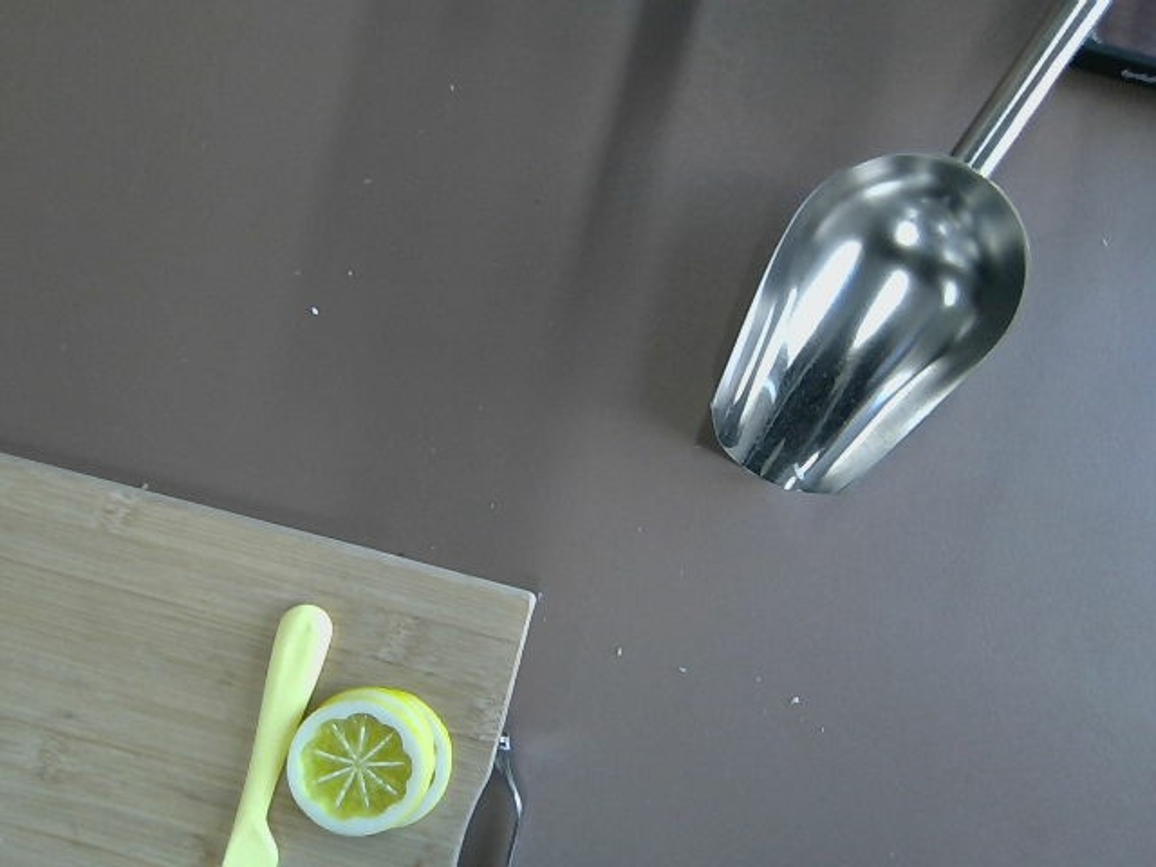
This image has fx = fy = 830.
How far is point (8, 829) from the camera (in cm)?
36.3
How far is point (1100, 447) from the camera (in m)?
0.373
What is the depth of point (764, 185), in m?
0.377
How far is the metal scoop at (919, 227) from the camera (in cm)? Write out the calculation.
Actual span ≈ 8.7 cm
Edges: (858, 166), (1010, 318)
Span in the image = √((1010 − 858)² + (318 − 166)²) = 215 px
Depth = focal length × actual span / span in the image = 830 × 8.7 / 215 = 33.6 cm
